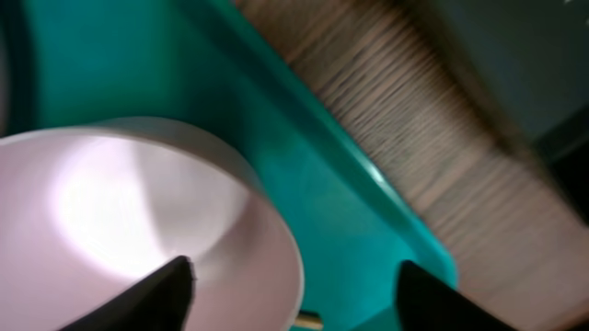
Aiming the end effector at the teal tray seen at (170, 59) requires, in the camera image, a move up.
Measured along the approach axis, the fingertips are short of the teal tray by 2 inches.
Lining my fingers up with the teal tray takes a sideways move of 2 inches to the left.
